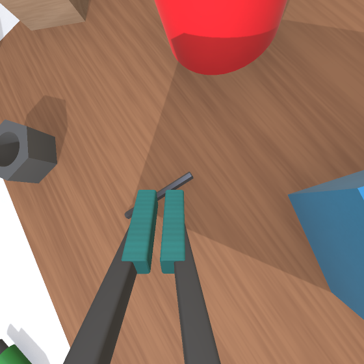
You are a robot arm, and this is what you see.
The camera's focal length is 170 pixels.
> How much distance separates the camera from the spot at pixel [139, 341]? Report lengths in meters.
The spot at pixel [139, 341] sits 0.10m from the camera.
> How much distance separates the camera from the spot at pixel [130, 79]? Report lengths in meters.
The spot at pixel [130, 79] sits 0.12m from the camera.
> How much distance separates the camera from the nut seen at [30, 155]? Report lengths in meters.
The nut seen at [30, 155] sits 0.11m from the camera.
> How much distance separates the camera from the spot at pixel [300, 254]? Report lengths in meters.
The spot at pixel [300, 254] sits 0.09m from the camera.
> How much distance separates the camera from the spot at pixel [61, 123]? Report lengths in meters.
The spot at pixel [61, 123] sits 0.14m from the camera.
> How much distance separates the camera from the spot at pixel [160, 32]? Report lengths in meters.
The spot at pixel [160, 32] sits 0.12m from the camera.
